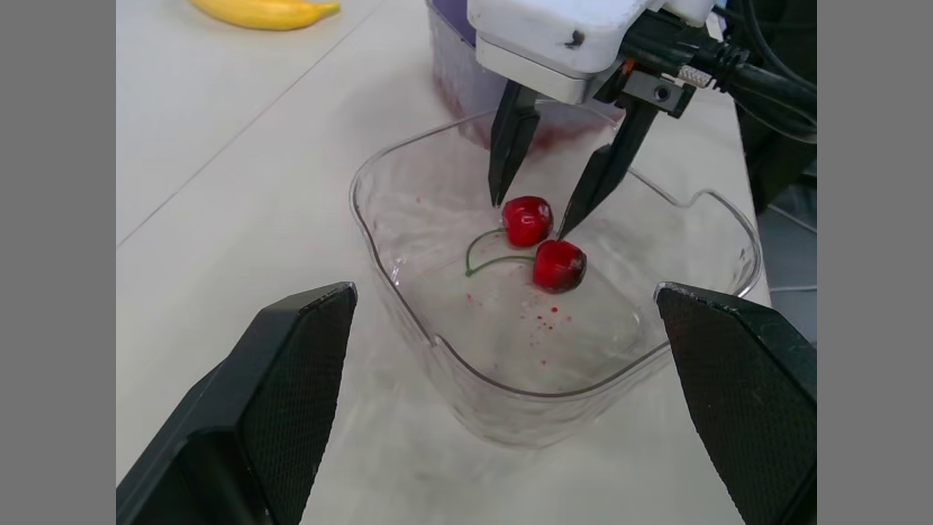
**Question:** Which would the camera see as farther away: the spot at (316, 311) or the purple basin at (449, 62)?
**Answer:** the purple basin at (449, 62)

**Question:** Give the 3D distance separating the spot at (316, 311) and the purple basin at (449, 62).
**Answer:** 12.2 inches

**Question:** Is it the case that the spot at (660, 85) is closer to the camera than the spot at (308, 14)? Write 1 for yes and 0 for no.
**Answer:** 1

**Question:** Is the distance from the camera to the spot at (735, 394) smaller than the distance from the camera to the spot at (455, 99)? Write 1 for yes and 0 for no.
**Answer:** 1

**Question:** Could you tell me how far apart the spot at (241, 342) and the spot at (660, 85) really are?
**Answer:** 6.3 inches

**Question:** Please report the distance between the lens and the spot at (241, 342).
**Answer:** 2.6 inches

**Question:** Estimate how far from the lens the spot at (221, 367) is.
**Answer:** 2.4 inches

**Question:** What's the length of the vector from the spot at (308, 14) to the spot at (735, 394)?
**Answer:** 21.1 inches

